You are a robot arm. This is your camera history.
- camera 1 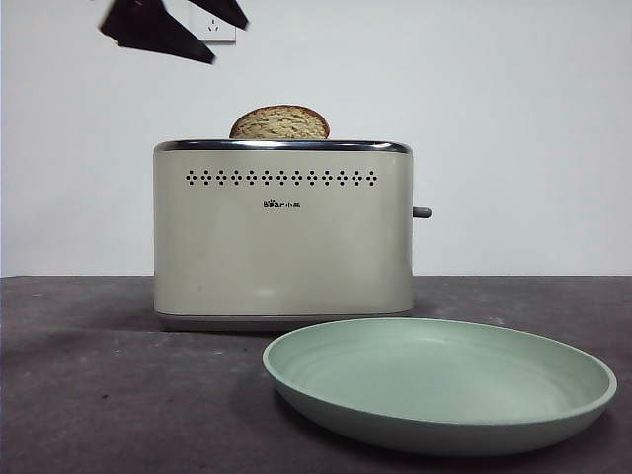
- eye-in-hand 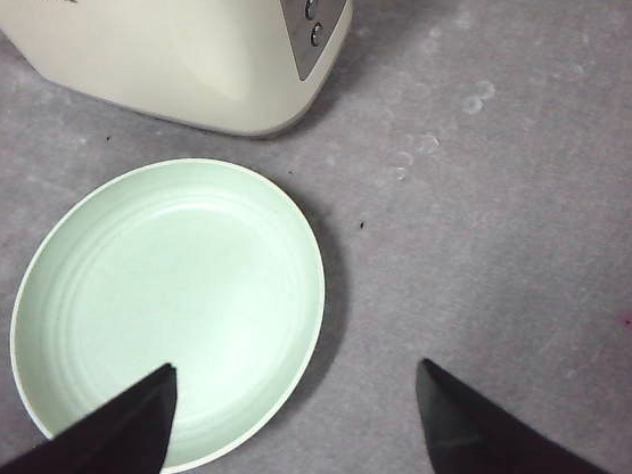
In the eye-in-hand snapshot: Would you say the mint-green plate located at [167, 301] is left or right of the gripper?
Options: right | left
left
